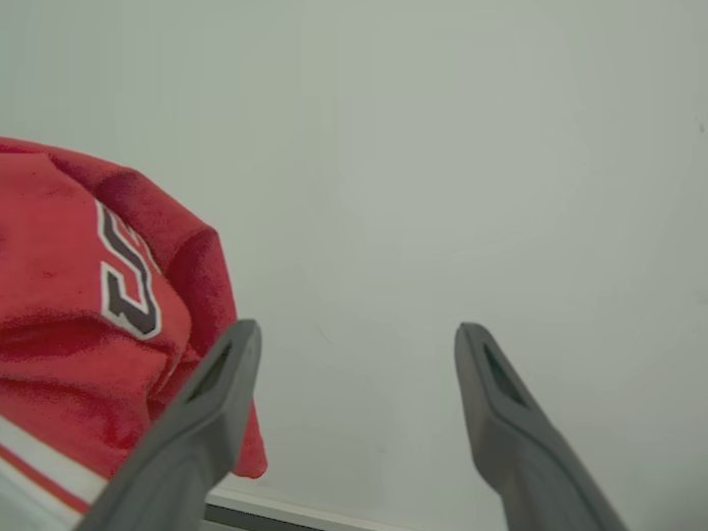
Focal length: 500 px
Say the depth of the surface at (613, 220). Tell me briefly.
Approximately 18.7 inches.
From this vantage point, how far off is the surface at (671, 527)? Answer in a sentence.
The depth is 20.8 inches.
the surface at (679, 416) further from lens than the surface at (444, 489)
Return a boolean.
False
For this image, determine the depth of the surface at (249, 505). Tell me briefly.
Approximately 30.2 inches.
how far away is the surface at (249, 505) from the surface at (444, 489)
Tell me briefly.
Roughly 13.0 inches.
Is the surface at (42, 248) set back farther from the camera than the surface at (76, 115)? Return a boolean.
False
how far the surface at (671, 527) from the surface at (42, 248)
Tell me briefly.
roughly 26.4 inches
